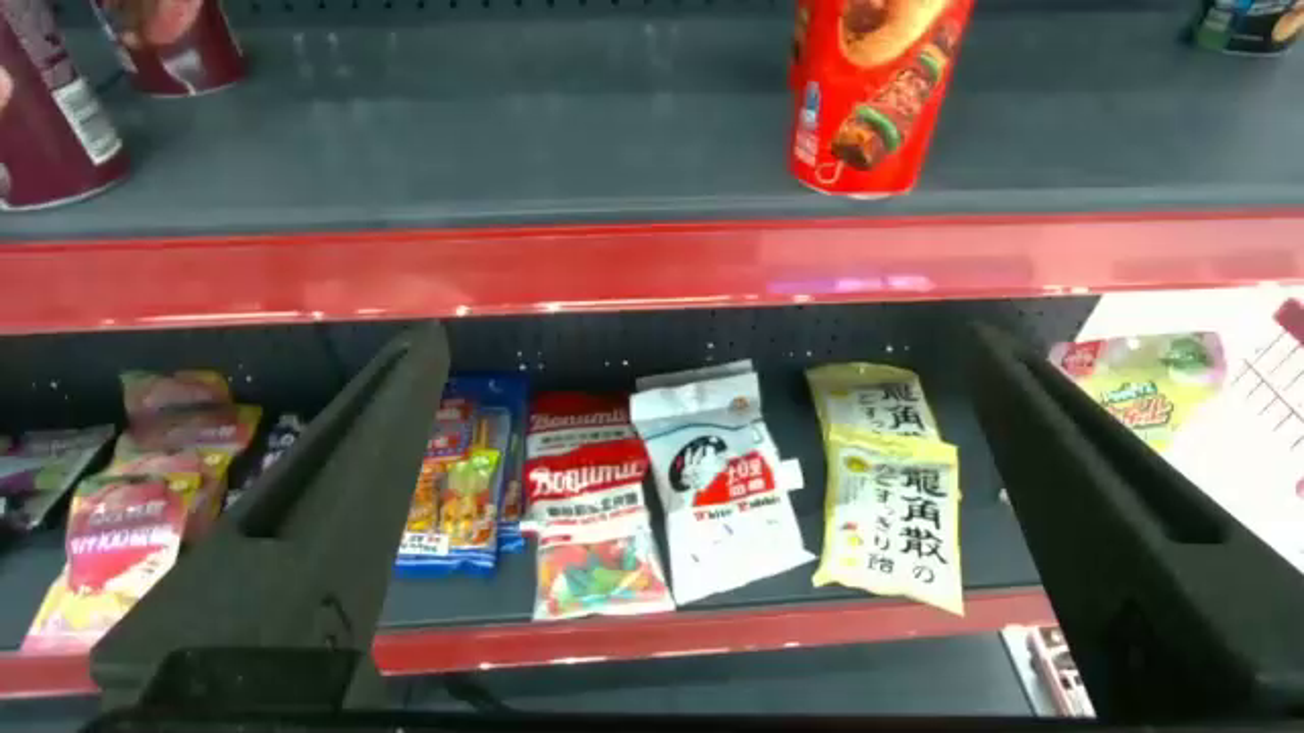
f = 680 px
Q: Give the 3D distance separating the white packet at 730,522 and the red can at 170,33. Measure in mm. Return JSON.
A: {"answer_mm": 551}
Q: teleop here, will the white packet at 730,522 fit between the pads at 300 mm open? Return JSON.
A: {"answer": true}
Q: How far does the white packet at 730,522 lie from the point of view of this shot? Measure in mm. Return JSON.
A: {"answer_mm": 637}
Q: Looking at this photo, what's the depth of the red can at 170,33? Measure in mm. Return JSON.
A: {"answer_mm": 392}
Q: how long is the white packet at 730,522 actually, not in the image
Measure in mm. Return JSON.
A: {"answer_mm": 206}
